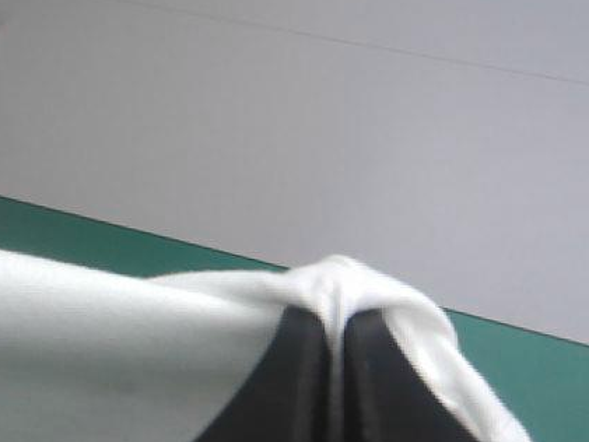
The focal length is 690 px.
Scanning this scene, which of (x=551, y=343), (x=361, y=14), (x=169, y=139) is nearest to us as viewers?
(x=551, y=343)

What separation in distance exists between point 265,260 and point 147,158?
0.658 feet

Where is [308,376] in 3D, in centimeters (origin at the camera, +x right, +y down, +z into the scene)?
(0.2, 2.1, 9.5)

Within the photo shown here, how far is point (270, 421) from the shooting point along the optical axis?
3.29 inches

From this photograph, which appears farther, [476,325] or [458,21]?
[458,21]

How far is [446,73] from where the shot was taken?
906 millimetres

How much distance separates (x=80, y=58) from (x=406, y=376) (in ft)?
2.98

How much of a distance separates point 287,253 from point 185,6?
503mm

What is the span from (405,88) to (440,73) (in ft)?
0.21

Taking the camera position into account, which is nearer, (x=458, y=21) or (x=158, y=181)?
(x=158, y=181)

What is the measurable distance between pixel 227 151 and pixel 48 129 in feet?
0.70

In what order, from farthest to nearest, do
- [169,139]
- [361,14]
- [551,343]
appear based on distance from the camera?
[361,14] → [169,139] → [551,343]

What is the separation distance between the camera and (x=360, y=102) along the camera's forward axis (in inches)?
33.76

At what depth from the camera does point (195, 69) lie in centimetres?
90.2

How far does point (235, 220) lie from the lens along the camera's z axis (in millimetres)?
720

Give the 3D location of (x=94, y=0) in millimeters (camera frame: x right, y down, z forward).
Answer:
(-296, -327, 1021)

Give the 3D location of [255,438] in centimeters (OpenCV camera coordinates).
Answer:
(-0.4, 2.4, 8.0)

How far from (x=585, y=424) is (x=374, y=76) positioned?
0.50 metres

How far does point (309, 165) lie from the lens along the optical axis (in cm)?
77.6

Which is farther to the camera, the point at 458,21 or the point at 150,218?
the point at 458,21

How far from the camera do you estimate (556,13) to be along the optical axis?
102.1cm

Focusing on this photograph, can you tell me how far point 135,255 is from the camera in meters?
0.69

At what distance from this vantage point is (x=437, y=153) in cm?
79.4
